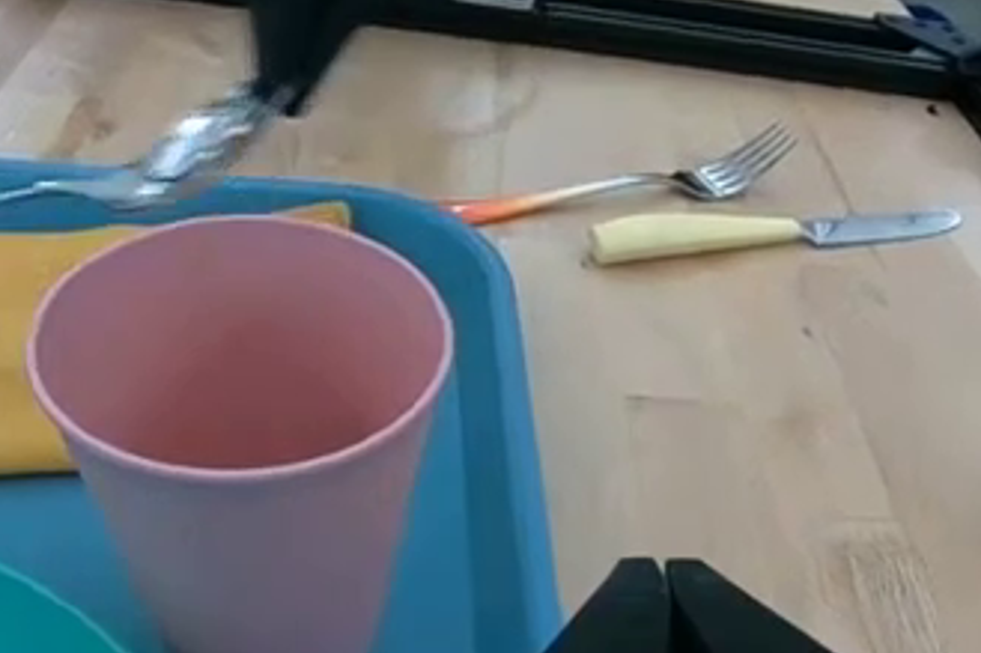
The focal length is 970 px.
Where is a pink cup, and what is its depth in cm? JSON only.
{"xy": [243, 338], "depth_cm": 24.2}
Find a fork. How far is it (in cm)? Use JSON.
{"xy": [714, 183], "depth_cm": 49.3}
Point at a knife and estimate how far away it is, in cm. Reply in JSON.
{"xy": [633, 237], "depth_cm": 43.3}
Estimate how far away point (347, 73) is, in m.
0.528
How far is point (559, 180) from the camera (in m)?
0.483
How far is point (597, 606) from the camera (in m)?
0.090
